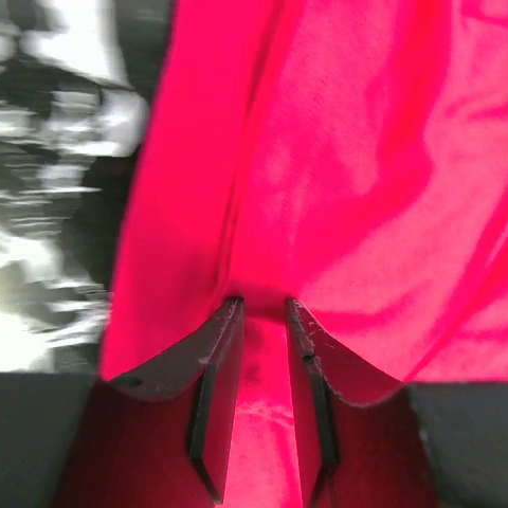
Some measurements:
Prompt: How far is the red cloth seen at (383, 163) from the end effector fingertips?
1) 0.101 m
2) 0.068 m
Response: 2) 0.068 m

